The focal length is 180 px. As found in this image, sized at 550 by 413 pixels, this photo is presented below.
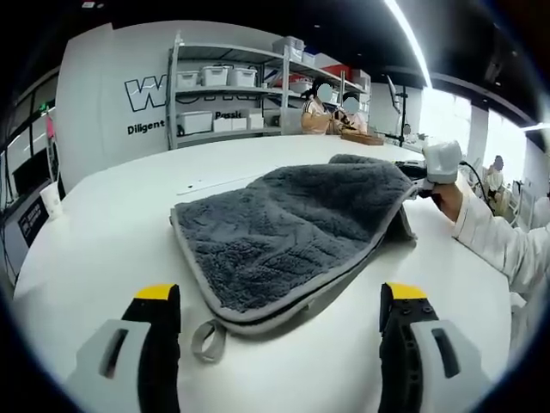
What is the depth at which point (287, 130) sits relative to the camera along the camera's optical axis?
1715 mm

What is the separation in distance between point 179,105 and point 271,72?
1.703m

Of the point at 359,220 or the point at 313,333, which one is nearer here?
the point at 313,333

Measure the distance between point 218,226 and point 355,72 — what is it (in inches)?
224.49

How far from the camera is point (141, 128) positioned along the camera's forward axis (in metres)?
1.708

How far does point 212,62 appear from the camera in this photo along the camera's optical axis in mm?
1883

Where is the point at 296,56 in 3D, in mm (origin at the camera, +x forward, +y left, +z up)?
(2127, -291, 2358)

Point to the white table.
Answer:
(112, 232)

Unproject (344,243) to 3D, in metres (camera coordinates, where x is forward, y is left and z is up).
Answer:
(0.162, -0.062, -0.035)

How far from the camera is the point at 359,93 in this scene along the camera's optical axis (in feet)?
12.981

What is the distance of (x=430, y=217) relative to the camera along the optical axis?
26.0 cm

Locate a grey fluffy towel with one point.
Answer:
(284,228)

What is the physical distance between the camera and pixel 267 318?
4.22 inches

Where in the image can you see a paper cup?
[51, 200]

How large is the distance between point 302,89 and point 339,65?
237.8 centimetres

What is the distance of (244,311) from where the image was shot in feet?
0.353

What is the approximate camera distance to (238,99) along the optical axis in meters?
2.450

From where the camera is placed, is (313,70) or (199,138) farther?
(313,70)

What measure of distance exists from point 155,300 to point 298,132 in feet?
6.048

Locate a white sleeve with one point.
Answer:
[503, 245]

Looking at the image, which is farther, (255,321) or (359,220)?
(359,220)
